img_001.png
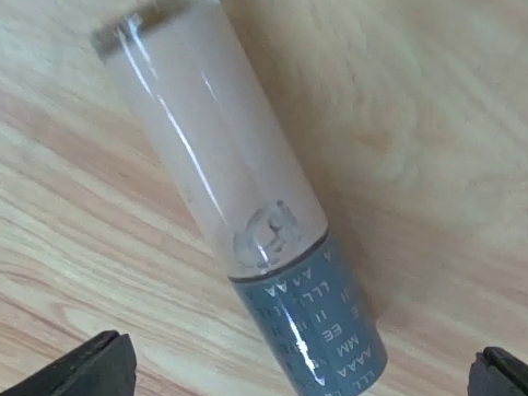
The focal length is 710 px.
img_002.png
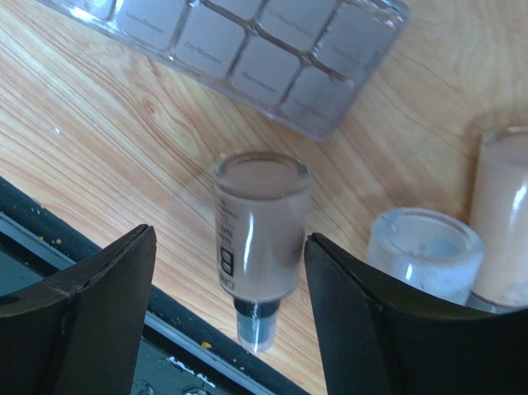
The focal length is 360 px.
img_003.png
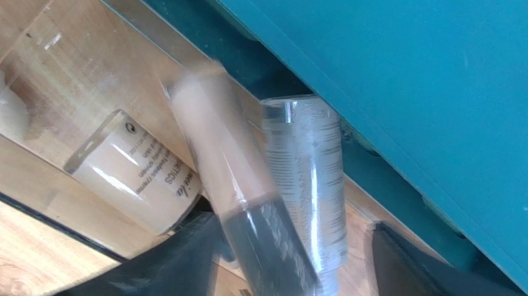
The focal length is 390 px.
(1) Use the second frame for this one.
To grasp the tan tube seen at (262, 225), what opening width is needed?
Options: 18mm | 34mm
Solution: 34mm
